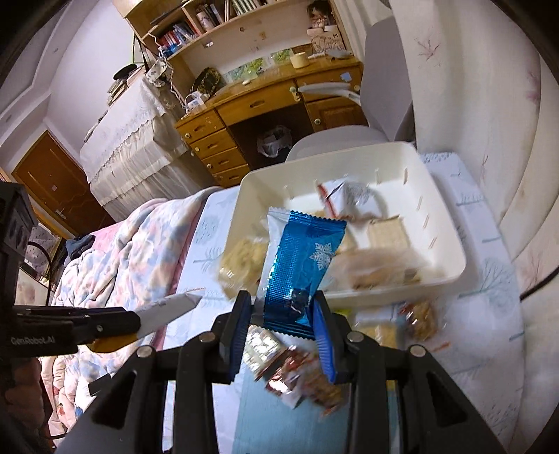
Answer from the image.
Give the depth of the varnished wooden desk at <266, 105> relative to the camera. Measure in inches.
The estimated depth of the varnished wooden desk at <266, 105> from the camera is 39.3 in.

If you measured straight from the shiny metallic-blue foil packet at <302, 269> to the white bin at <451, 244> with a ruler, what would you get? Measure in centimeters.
The straight-line distance between the shiny metallic-blue foil packet at <302, 269> and the white bin at <451, 244> is 21.2 cm.

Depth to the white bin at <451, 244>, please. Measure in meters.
The white bin at <451, 244> lies at roughly 0.198 m from the camera.

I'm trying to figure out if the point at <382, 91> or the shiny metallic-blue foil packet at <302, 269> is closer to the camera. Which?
Between the point at <382, 91> and the shiny metallic-blue foil packet at <302, 269>, the one that comes first in depth is the shiny metallic-blue foil packet at <302, 269>.

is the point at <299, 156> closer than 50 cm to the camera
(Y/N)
N.

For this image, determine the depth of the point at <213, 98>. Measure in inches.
Relative to the camera, the point at <213, 98> sits at a depth of 44.1 in.

